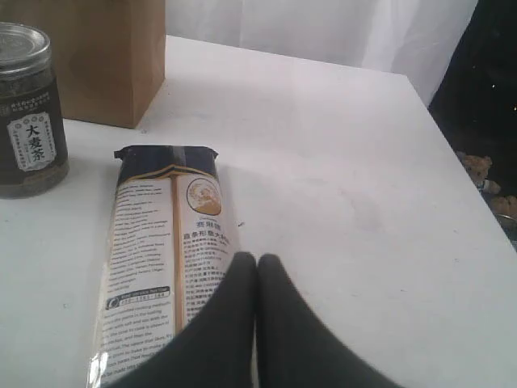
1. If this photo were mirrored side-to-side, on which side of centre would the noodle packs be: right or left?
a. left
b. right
b
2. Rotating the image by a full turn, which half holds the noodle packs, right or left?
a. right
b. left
b
